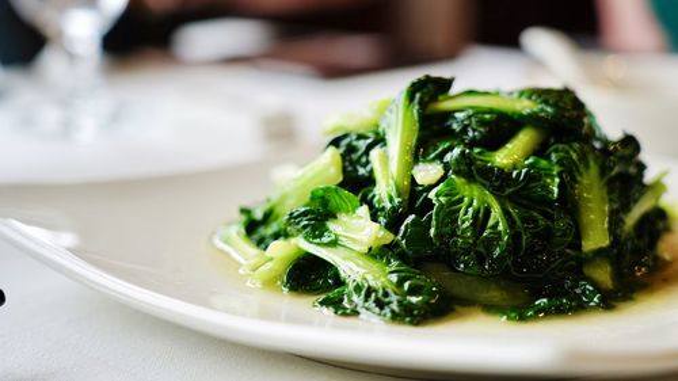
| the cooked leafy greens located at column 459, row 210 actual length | 160 millimeters. |
